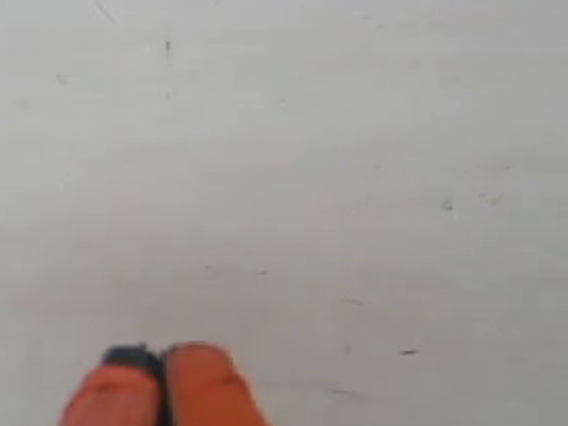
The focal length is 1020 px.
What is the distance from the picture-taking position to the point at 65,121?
1.556 ft

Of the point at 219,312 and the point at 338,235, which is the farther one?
the point at 338,235

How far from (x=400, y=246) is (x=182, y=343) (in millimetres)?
94

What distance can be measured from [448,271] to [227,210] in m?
0.091

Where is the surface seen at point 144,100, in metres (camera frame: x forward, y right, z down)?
(0.483, -0.066, -0.054)

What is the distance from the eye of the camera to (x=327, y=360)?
355 millimetres

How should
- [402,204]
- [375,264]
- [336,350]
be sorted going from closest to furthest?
[336,350] < [375,264] < [402,204]

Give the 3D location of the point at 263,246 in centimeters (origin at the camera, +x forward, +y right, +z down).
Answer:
(40.1, -0.8, 1.3)

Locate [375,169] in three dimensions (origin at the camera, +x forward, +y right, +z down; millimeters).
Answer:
(434, 38, -18)

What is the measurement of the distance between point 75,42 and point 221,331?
0.228 metres

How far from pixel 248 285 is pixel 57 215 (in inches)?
3.64

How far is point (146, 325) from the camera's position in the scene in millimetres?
370

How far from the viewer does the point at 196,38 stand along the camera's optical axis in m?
0.527

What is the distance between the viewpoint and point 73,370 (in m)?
0.355

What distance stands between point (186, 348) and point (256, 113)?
0.146 m

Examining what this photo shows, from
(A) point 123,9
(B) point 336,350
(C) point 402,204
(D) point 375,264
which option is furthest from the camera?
(A) point 123,9

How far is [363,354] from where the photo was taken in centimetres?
35.6

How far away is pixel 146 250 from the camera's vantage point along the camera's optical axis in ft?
1.317

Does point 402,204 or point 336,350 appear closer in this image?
point 336,350

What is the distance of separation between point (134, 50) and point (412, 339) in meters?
0.238

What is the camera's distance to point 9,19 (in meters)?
0.555

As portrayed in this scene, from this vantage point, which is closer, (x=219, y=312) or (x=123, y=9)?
(x=219, y=312)

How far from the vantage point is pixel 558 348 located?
35.6cm
